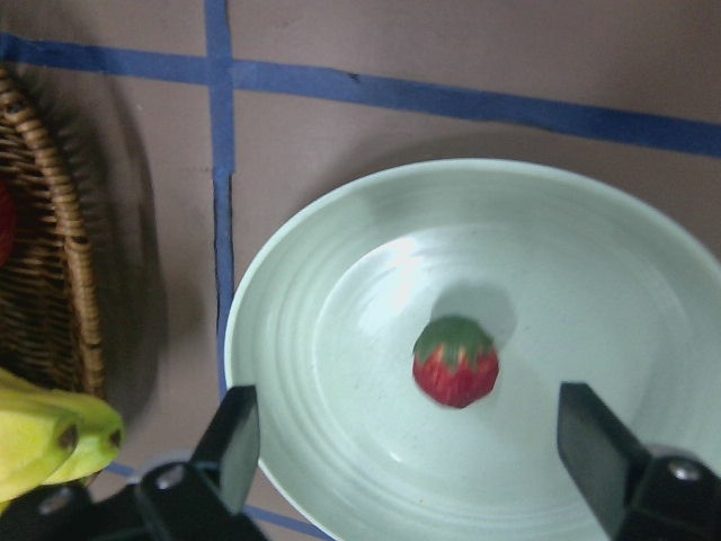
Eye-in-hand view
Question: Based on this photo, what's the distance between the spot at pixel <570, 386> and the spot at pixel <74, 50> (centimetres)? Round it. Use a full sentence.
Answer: The real-world distance between the spot at pixel <570, 386> and the spot at pixel <74, 50> is approximately 21 centimetres.

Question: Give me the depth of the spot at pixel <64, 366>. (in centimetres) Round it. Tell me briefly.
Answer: The depth of the spot at pixel <64, 366> is 27 centimetres.

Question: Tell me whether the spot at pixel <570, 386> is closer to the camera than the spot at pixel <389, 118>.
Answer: Yes.

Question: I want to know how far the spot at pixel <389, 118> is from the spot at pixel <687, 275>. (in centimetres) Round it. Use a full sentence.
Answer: Measured point to point, the spot at pixel <389, 118> and the spot at pixel <687, 275> are 11 centimetres apart.

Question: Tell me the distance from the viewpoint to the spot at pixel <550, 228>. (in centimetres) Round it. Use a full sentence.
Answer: Relative to the camera, the spot at pixel <550, 228> sits at a depth of 17 centimetres.

